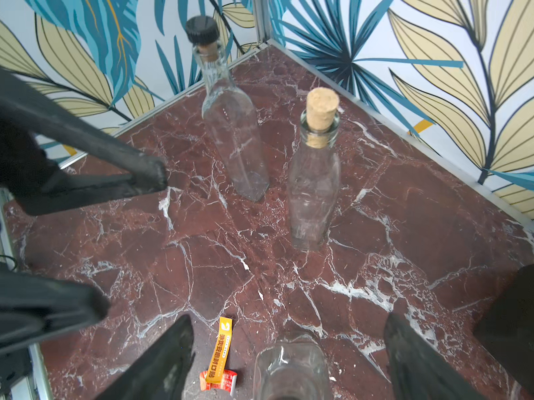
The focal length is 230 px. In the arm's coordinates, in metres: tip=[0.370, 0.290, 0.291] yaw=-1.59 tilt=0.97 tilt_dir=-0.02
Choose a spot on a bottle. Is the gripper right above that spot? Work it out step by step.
Bottle: at (229, 115)
Where the gripper would land: (288, 330)
Offset right in the image ~ -0.072 m
Offset up in the image ~ 0.207 m
Image right, in the arm's axes = (cos(yaw), sin(yaw)) = (cos(-1.59), sin(-1.59)) = (-0.019, -1.000)
Image up, in the arm's axes = (-sin(yaw), cos(yaw)) = (1.000, -0.019)
Move = offset right * image right + offset up * image up = -0.072 * (-0.019, -1.000) + 0.207 * (1.000, -0.019) = (0.208, 0.068) m
Goal = tip + move = (0.370, 0.290) + (0.208, 0.068) = (0.578, 0.358) m
Length of the move = sqrt(0.208**2 + 0.068**2) = 0.219 m
Lined up (within 0.02 m)? 0.219 >= 0.02, so no
